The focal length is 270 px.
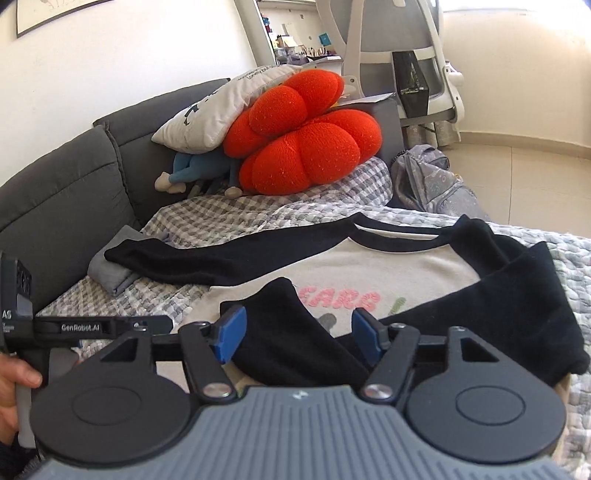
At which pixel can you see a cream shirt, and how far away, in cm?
[388,266], 27.9 cm

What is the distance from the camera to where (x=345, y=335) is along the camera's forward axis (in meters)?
0.220

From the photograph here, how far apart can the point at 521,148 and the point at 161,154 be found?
2.192 metres

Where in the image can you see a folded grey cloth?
(111,270)

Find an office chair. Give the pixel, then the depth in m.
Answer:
[388, 27], 0.701 m

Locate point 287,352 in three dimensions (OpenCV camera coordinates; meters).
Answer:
(-0.008, 0.089, 0.215)

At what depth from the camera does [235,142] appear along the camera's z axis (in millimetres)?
607

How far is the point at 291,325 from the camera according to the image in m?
0.240

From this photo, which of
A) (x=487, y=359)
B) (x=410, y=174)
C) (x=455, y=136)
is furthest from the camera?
(x=455, y=136)

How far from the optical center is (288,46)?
123.0cm

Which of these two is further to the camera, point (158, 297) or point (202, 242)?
point (202, 242)

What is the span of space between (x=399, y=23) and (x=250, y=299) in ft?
3.349

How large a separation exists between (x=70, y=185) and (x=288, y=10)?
1.757 m

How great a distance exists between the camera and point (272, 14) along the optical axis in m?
1.276

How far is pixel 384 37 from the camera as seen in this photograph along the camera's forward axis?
0.729m

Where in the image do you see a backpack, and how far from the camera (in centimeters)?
(425,181), 67.0 centimeters

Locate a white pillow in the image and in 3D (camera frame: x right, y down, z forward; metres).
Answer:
(222, 111), at (-0.180, -0.320, 0.583)

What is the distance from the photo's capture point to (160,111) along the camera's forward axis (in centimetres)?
82.1

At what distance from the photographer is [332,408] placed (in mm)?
50

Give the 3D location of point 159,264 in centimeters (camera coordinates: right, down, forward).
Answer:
(-25.1, 3.5, 45.3)

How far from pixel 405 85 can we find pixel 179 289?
93.7cm

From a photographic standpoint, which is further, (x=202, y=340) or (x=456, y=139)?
(x=456, y=139)
